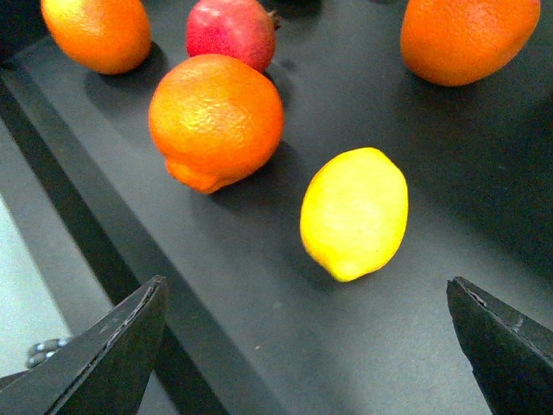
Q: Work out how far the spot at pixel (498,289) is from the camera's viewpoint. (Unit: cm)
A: 22.1 centimeters.
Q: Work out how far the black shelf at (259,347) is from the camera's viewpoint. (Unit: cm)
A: 22.3 centimeters.
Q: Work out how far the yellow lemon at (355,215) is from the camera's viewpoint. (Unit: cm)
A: 19.3 centimeters.
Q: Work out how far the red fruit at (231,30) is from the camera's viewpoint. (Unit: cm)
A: 28.8 centimeters.
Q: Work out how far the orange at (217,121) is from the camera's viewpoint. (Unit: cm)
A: 21.6 centimeters.
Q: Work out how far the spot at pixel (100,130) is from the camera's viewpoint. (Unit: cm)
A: 33.3 centimeters.
